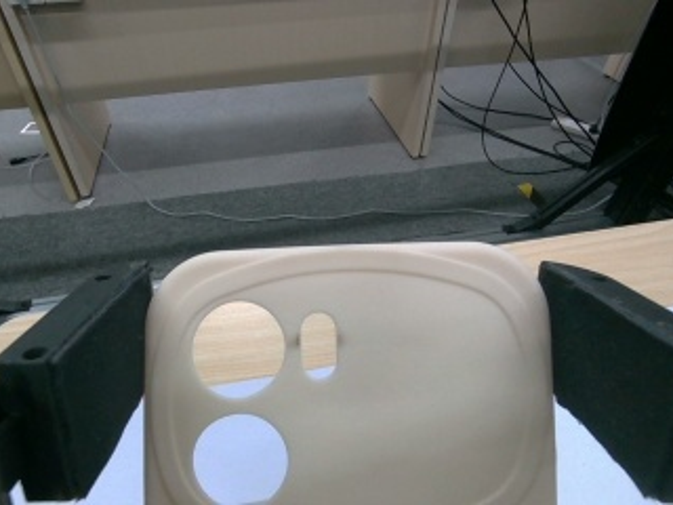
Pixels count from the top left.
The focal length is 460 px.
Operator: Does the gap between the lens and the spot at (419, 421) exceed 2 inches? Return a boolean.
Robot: True
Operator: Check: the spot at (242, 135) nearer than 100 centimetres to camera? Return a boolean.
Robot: False
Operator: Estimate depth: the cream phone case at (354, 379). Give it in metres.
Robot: Around 0.090 metres.
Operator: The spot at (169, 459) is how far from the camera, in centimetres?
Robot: About 8.6 centimetres.
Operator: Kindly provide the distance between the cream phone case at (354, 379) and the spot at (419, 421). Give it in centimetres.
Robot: Around 1.5 centimetres, point to point.
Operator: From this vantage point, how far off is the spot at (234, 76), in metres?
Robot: It's about 1.373 metres away.
